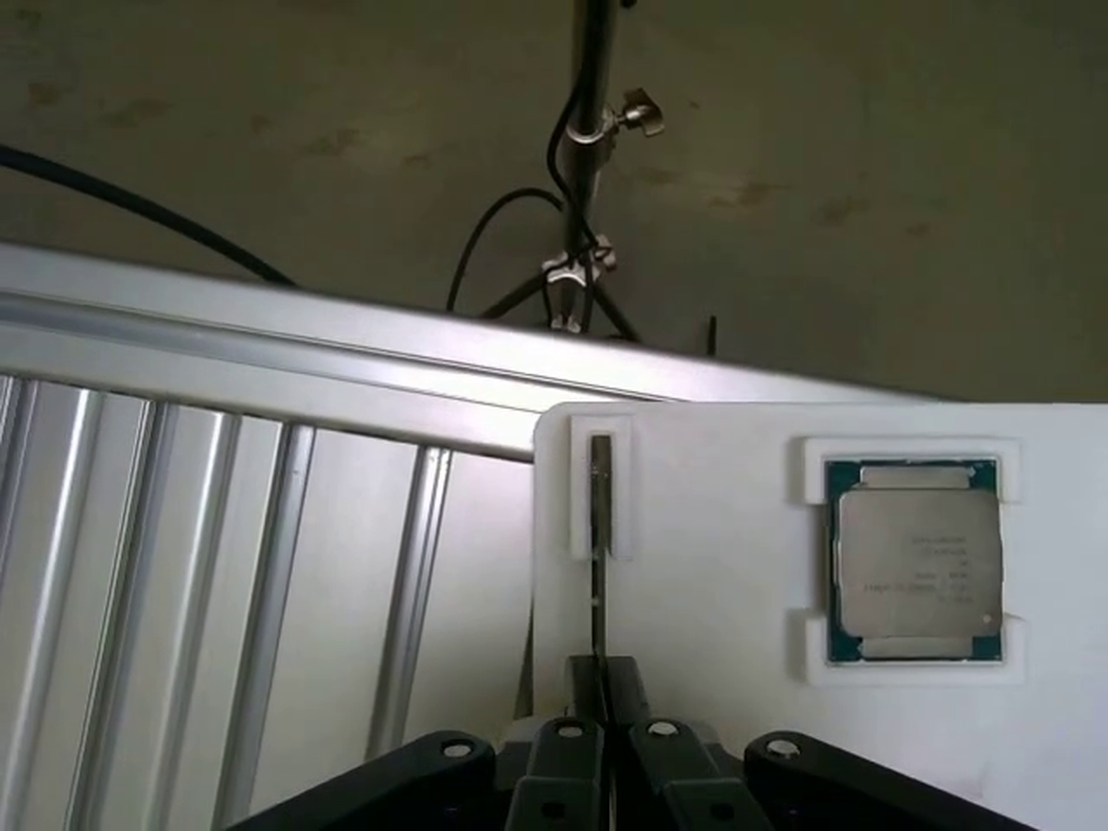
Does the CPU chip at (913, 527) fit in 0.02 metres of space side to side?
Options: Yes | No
No
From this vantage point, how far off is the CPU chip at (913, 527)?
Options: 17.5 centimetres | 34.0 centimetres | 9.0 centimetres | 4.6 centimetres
17.5 centimetres
